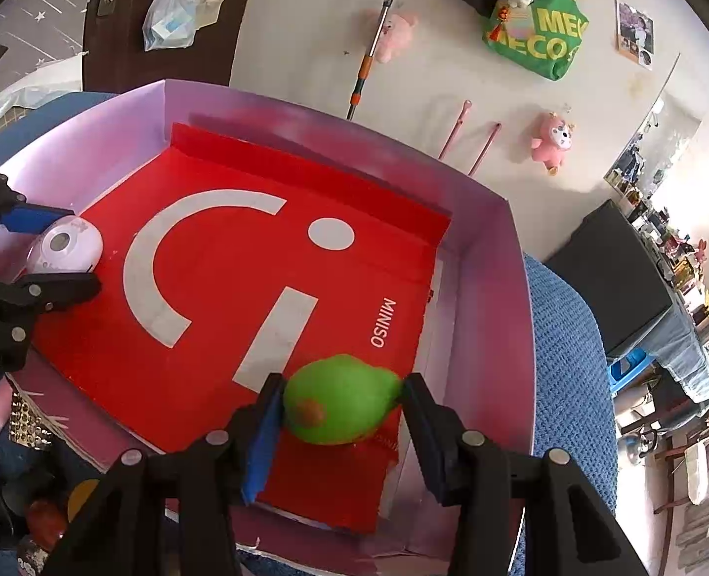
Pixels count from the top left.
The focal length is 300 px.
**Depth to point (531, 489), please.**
0.060 m

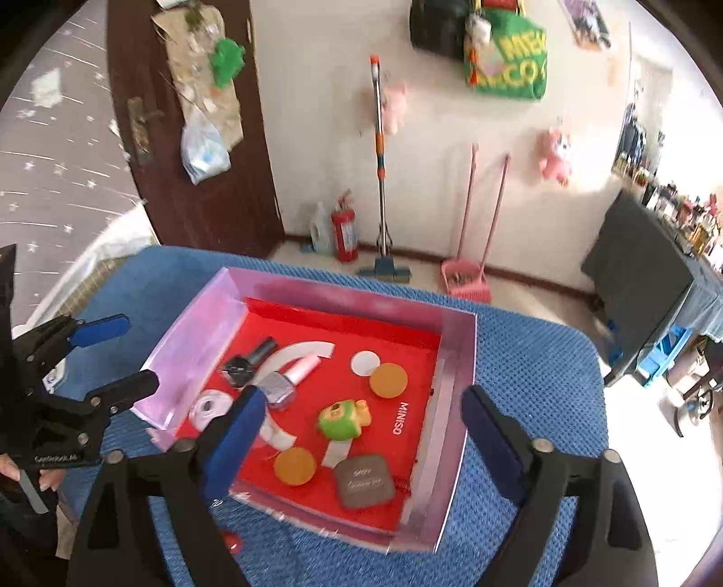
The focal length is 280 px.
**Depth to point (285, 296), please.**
0.329 m

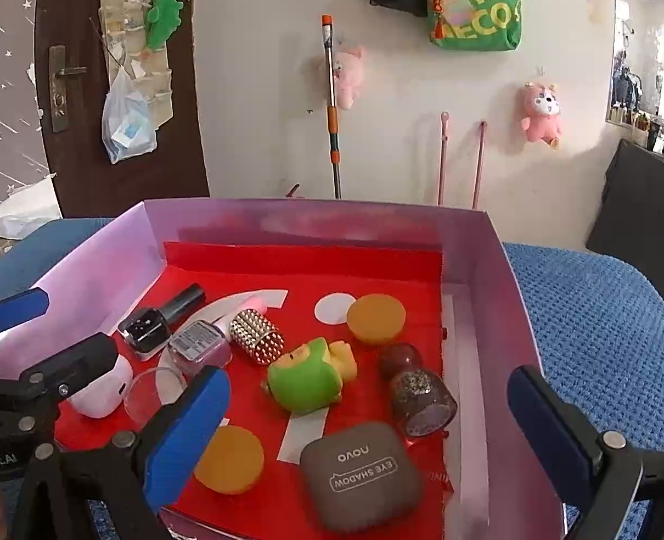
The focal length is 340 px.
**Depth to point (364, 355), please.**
0.205 m

